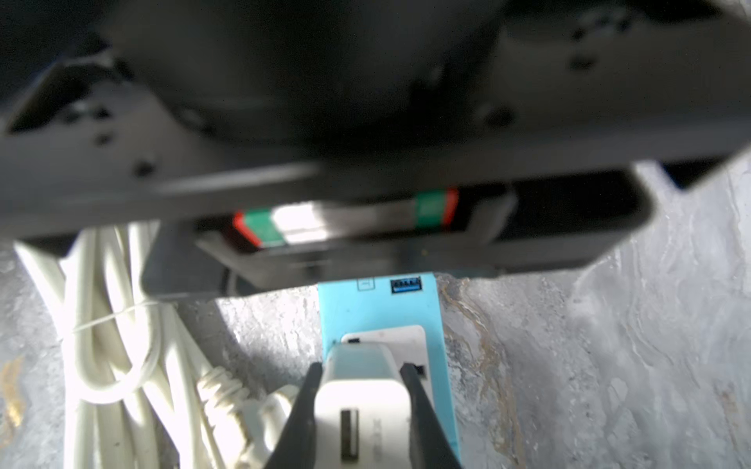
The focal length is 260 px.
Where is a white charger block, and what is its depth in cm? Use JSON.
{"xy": [361, 407], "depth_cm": 6.8}
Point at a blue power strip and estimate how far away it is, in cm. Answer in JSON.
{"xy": [371, 303], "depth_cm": 10.5}
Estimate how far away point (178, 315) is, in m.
0.123
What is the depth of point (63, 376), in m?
0.114
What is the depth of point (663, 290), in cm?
16.3
